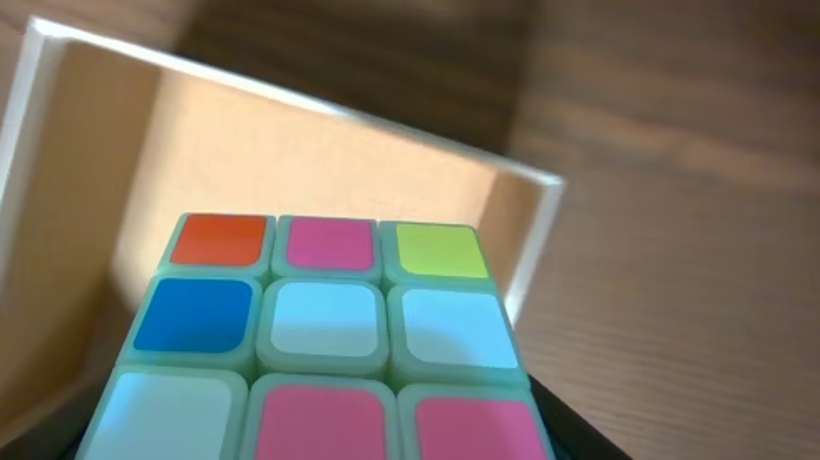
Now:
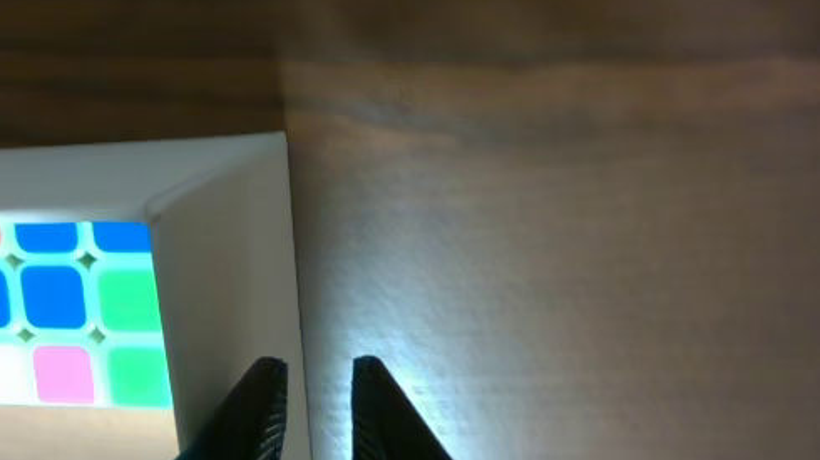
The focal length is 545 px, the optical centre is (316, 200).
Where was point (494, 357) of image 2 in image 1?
[569, 302]
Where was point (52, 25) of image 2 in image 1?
[351, 11]
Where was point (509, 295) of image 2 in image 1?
[591, 262]
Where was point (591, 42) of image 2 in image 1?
[687, 117]
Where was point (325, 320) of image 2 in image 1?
hidden
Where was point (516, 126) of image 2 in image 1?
[627, 155]
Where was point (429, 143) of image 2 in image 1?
[569, 150]
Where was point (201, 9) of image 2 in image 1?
[451, 29]
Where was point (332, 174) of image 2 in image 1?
[501, 153]
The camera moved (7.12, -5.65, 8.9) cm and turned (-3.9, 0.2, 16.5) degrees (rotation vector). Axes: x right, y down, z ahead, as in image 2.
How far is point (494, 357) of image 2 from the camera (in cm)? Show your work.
In image 1: (569, 302)
Lens distortion: small
With the camera's turn undone = (569, 302) rotated by (3.9, -0.2, -16.5) degrees = (578, 190)
Disparity in y = 190 - 357 = -167 px
Pixels from centre = 190 - 200 = -10 px
Depth = (focal length × move down - pixels from centre × move ahead) / disparity = (545 × (-5.65) - (-10) × 8.9) / (-167) = (-3079.25 - (-89)) / (-167) = -2990.25 / (-167) = 17.9 cm
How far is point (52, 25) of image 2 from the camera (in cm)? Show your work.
In image 1: (351, 11)
Lens distortion: small
With the camera's turn undone = (351, 11) rotated by (3.9, -0.2, -16.5) degrees = (288, -33)
Disparity in x = 288 - 52 = 236 px
Pixels from centre = 288 - 316 = -28 px
Depth = (focal length × move right - pixels from centre × move ahead) / disparity = (545 × 7.12 - (-28) × 8.9) / 236 = (3880.4 - (-249.2)) / 236 = 4129.6 / 236 = 17.5 cm
